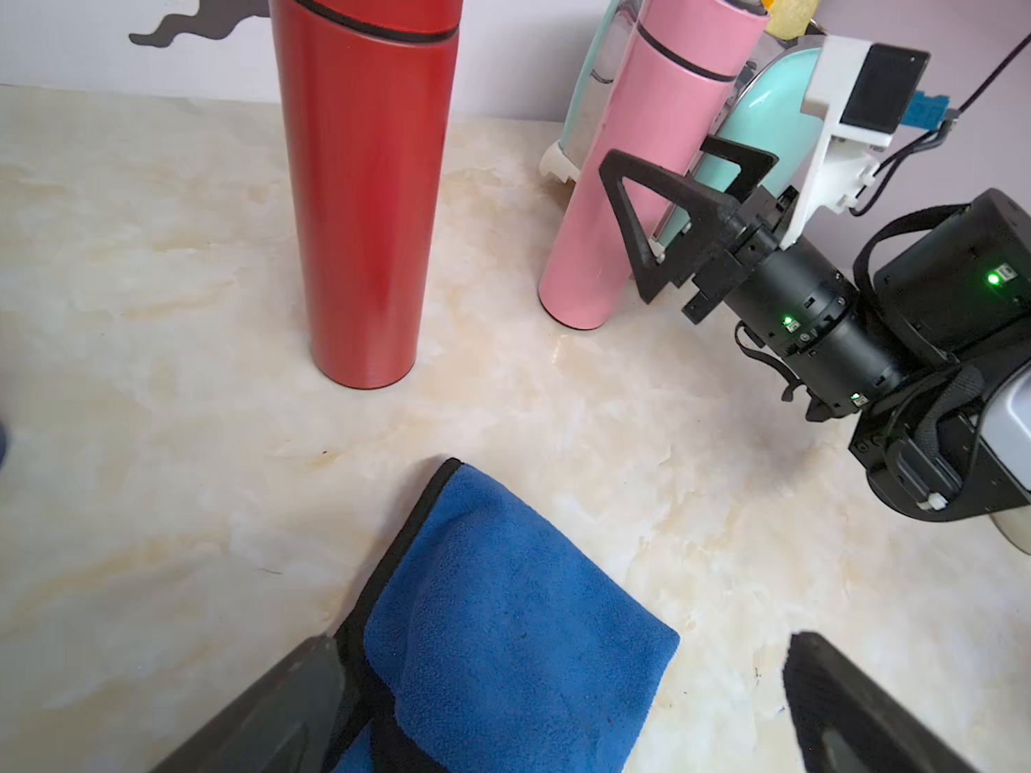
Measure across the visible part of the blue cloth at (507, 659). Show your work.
True size ≈ 13.5 cm
Opposite edges: (398, 565), (625, 761)
Apparent size = √((625 − 398)² + (761 − 565)²) = 300 px
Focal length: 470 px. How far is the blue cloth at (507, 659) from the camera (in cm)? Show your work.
Distance = focal length × true size / apparent size = 470 × 13.5 / 300 = 21.1 cm
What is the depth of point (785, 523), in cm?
35.3
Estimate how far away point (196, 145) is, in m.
0.358
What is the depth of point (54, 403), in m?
0.233
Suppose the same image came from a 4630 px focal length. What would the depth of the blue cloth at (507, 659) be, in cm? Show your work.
Distance = focal length × true size / apparent size = 4630 × 13.5 / 300 = 208.3 cm
